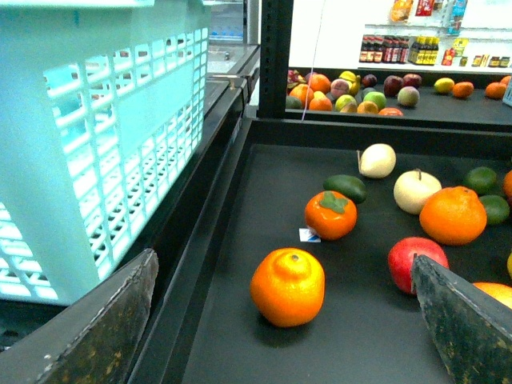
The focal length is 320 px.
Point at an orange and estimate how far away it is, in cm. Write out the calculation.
Position in the image: (289, 286)
Opposite edges: (262, 315), (317, 260)
Span in the image = √((317 − 262)² + (315 − 260)²) = 78 px
Physical span ≈ 10.4 cm
Distance from the camera = focal length × physical span ÷ span in the image = 320 × 10.4 ÷ 78 = 42.7 cm
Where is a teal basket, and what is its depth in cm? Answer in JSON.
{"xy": [97, 145], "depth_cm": 21.3}
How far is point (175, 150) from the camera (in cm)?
39.4
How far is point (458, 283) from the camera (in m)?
0.082
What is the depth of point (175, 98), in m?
0.364
